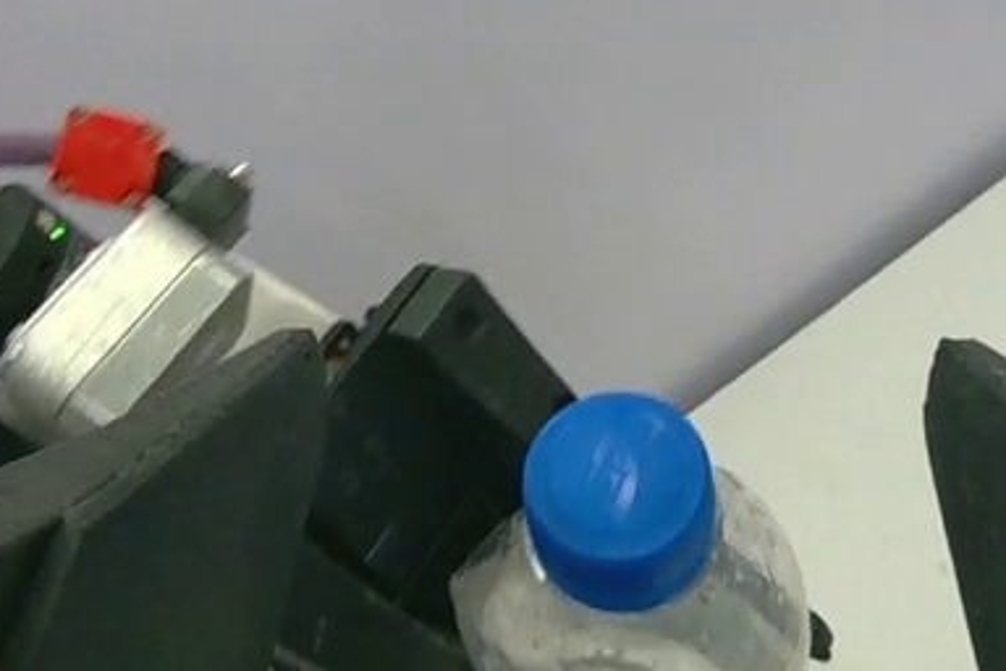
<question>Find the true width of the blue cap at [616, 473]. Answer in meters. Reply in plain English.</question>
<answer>To fit around the blue cap at [616, 473], the fingers should spread 0.028 m.</answer>
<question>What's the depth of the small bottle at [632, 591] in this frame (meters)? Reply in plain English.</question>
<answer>In this image, the depth of the small bottle at [632, 591] is roughly 0.174 m.</answer>
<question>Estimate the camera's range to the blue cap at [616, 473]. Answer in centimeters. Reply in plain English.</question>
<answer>Along the camera's viewing axis, the blue cap at [616, 473] is 17.1 cm out.</answer>
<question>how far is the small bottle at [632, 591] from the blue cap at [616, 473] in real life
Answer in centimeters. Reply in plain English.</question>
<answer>The real-world distance between the blue cap at [616, 473] and the small bottle at [632, 591] is approximately 1.9 cm.</answer>
